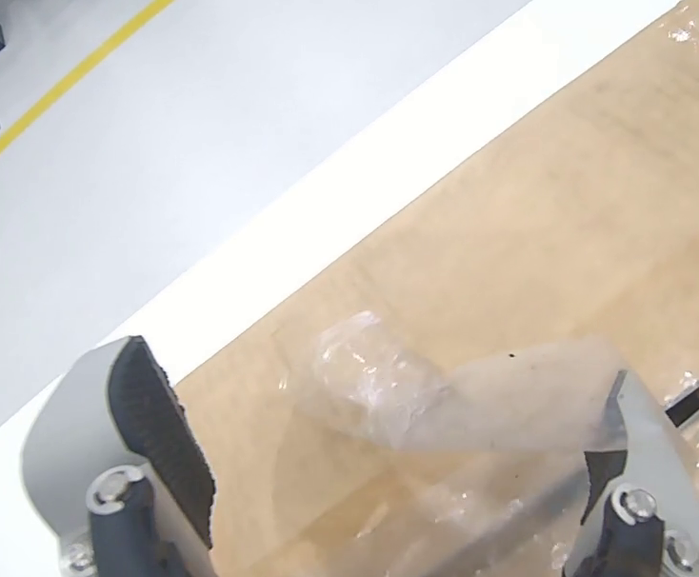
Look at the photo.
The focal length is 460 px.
Q: If you measured from the camera, would the point at <168, 38> or the point at <643, 147> be closer?
A: point at <643, 147>
Q: What's the distance to the point at <298, 52> from the camera position in centimetres? A rough figure will do. Leave out the unit.
A: 147
Q: Estimate depth: the point at <609, 163>. Use centimetres. A rough figure will do. Leave out the unit.
A: 17
Q: What distance is the point at <505, 141> from the camera at in centimetres? A rough figure will do. Leave out the unit.
A: 19
Q: between the point at <281, 172> and the point at <510, 287> which is further from camera
A: point at <281, 172>
Q: I'd like to know the distance between the point at <168, 38> and the point at <298, 52>. Use centimetres. A rough figure will do. Leave out the unit.
A: 56
